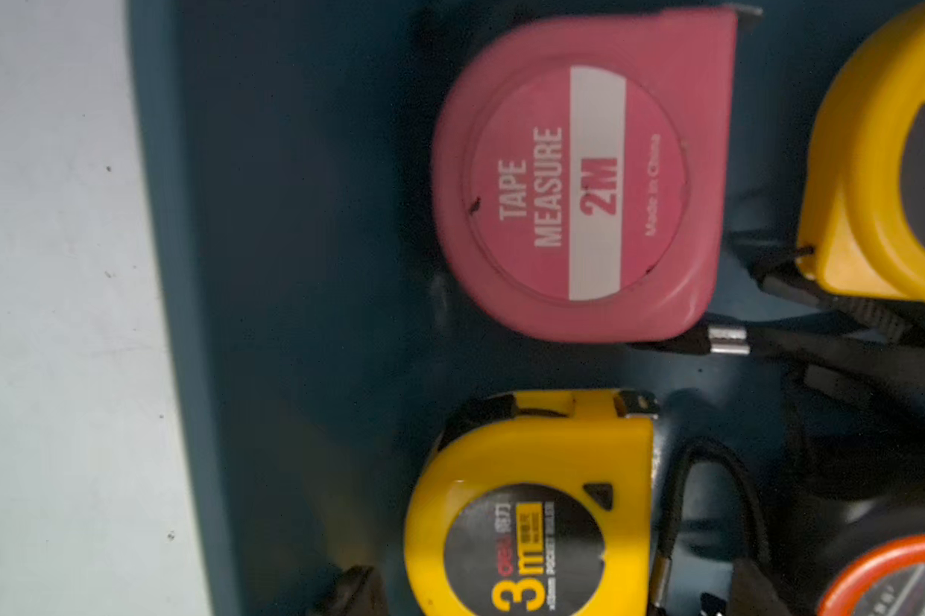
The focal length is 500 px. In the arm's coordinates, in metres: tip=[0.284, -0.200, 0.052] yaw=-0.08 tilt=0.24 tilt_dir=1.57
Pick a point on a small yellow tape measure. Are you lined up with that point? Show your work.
Small yellow tape measure: pixel (537, 548)
Spot straight below the gripper: (538, 561)
Offset right in the image ≈ 0.000 m
Offset up in the image ≈ 0.003 m
Image right, in the arm's axes = (cos(yaw), sin(yaw)) = (cos(-0.08), sin(-0.08)) = (0.997, -0.080)
Image up, in the arm's axes = (-sin(yaw), cos(yaw)) = (0.080, 0.997)
Move = offset right × image right + offset up × image up = 0.000 × (0.997, -0.080) + 0.003 × (0.080, 0.997) = (0.000, 0.003) m
Goal = tip + move = (0.284, -0.200) + (0.000, 0.003) = (0.284, -0.197) m
Distance to move = √(0.000² + 0.003²) = 0.003 m
Lined up (within 0.02 m)? 0.003 < 0.02, so yes
